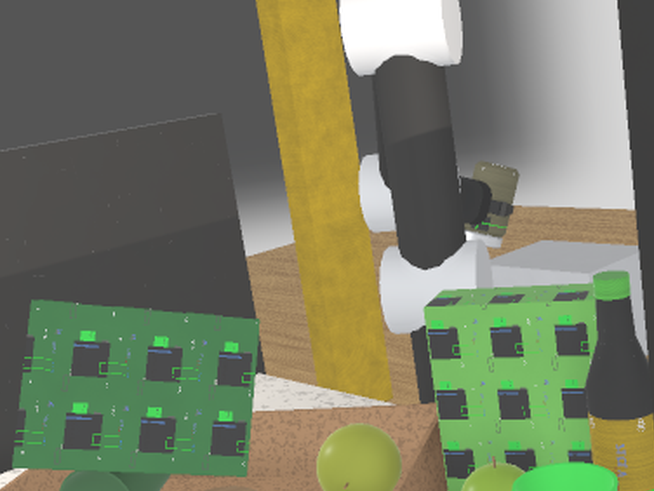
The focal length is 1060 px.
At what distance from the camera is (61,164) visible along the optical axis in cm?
132.5

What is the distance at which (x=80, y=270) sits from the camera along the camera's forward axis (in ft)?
4.419

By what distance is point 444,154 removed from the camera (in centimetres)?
105.7

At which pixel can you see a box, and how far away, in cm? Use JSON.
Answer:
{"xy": [136, 390], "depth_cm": 98.9}

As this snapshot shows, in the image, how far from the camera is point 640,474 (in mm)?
852

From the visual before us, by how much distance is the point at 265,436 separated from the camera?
44.71 inches

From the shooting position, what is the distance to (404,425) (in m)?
1.083

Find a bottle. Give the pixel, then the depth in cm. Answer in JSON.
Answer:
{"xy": [623, 413], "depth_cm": 84.3}
